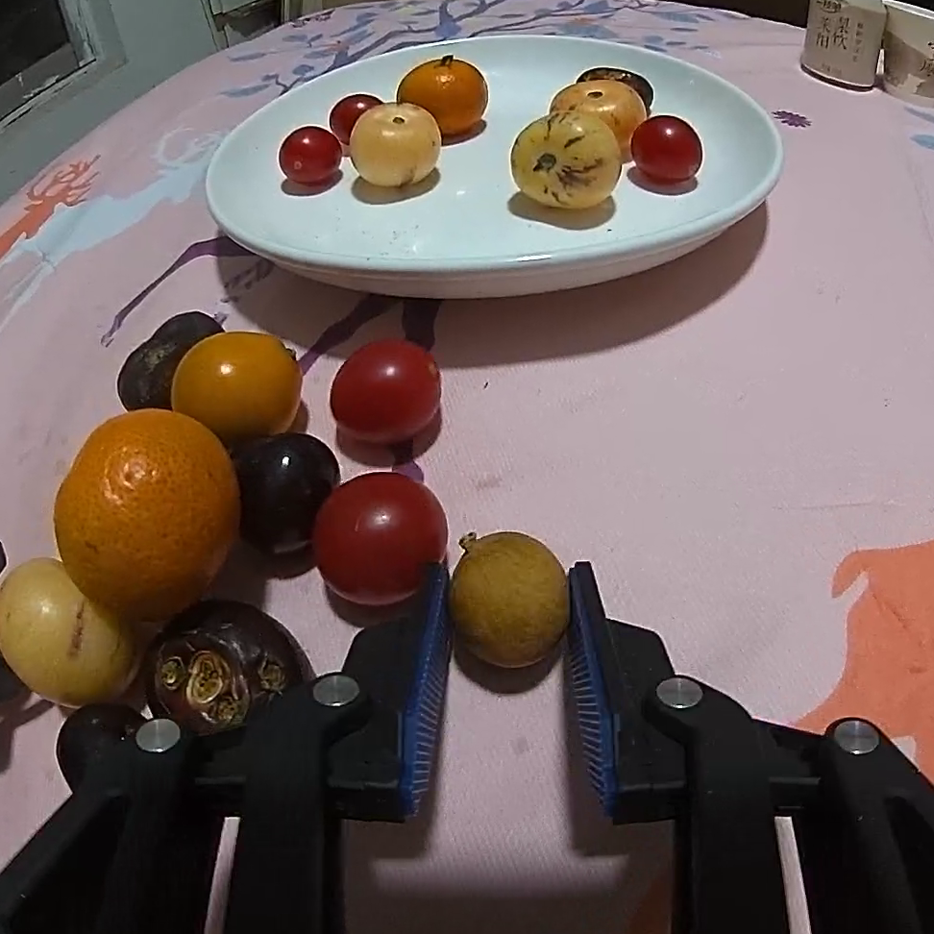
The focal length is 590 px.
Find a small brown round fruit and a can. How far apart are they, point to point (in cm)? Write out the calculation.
Small brown round fruit: pixel (508, 610), depth ≈ 11.0 cm
Can: pixel (845, 27), depth ≈ 32.3 cm
Offset across the image ≈ 43.2 cm
Depth offset = 32.3 - 11.0 = 21.3 cm
Total distance = √(offset across the image² + depth offset²) = √(43.2² + 21.3²) = 48.2 cm
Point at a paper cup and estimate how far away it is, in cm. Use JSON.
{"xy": [920, 51], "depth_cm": 31.2}
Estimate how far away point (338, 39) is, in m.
0.47
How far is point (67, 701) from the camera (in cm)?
10.0
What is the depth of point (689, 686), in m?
0.08
